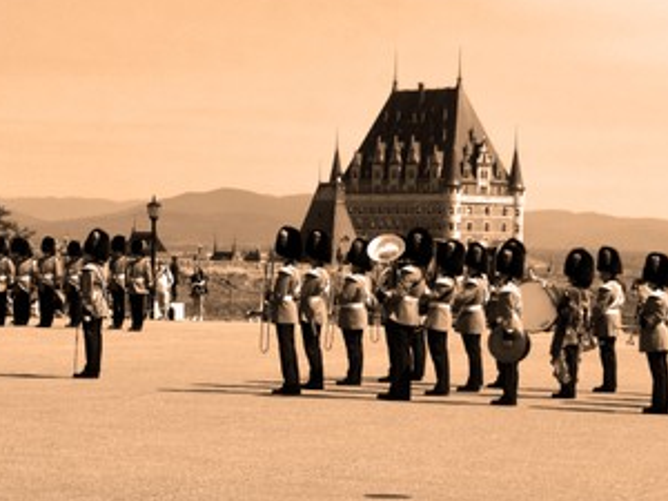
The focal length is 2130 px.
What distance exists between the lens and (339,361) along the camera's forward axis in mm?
31842

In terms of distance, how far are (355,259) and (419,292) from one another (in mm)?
843

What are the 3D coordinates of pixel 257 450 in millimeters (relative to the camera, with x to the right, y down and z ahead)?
(-599, 1567, 16716)

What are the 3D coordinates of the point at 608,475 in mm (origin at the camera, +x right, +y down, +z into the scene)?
(1986, 1626, 15322)

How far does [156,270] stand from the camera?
51.0 meters

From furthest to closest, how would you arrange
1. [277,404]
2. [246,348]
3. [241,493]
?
[246,348], [277,404], [241,493]

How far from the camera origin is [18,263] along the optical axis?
42.4 meters

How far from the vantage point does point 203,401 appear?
22.1 metres

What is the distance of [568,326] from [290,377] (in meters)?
3.54

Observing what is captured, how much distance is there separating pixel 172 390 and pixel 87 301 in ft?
6.73

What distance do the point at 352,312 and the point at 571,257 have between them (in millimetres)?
2712

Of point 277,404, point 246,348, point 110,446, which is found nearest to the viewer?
point 110,446

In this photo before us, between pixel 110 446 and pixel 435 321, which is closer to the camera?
pixel 110 446

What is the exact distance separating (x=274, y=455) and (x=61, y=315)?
109 feet

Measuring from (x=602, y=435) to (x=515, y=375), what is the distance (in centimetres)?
374

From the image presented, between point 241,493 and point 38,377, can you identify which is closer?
point 241,493

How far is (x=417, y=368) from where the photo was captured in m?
26.6

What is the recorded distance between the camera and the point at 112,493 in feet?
45.1

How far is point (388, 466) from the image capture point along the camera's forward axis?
51.4 feet

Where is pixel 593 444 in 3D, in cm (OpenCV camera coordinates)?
(219, 164, 1792)

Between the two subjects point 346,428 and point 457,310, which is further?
point 457,310

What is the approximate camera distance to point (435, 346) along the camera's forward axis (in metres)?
23.5

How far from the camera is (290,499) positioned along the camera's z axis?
1344 cm
